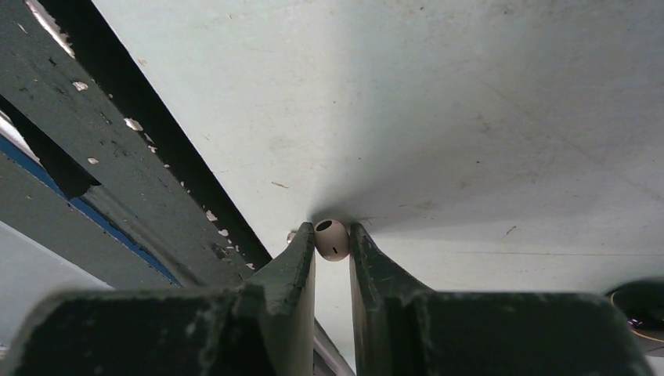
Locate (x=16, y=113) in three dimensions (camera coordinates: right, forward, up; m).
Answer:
(-0.113, 0.118, 0.026)

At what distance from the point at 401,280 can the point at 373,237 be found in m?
0.071

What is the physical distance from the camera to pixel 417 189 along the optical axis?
0.412ft

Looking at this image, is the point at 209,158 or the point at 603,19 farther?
the point at 209,158

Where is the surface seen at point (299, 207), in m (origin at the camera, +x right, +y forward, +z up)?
(-0.015, 0.144, -0.008)

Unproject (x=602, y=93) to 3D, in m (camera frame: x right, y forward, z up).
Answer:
(0.070, 0.087, 0.025)

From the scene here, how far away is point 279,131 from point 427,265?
10.4 cm

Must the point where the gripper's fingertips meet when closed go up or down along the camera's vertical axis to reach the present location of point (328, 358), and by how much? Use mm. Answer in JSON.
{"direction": "down", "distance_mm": 147}

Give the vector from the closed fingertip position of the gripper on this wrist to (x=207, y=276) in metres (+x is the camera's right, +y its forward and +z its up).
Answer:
(-0.076, 0.054, -0.035)

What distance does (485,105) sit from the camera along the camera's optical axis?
3.71 inches

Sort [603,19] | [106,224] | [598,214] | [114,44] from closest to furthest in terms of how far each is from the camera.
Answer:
[603,19]
[114,44]
[598,214]
[106,224]

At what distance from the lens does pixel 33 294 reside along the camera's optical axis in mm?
279

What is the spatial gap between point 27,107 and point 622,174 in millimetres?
199

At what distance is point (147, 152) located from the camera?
0.124 m

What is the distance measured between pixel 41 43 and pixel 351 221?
0.118 m

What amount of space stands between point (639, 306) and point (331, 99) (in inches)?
6.49

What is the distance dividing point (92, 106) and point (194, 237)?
0.079 metres

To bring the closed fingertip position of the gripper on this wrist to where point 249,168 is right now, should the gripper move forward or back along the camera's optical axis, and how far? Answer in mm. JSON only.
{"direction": "back", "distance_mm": 22}

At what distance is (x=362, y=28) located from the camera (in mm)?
82

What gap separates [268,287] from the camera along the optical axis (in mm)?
79

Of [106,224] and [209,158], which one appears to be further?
[106,224]

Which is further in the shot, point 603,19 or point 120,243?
point 120,243

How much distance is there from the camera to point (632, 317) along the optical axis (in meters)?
0.149

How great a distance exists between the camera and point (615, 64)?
8.1 cm

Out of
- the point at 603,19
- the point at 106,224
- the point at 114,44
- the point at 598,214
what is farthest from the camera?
the point at 106,224

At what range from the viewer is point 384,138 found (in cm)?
10.8

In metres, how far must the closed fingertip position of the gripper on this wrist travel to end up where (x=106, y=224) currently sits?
0.115
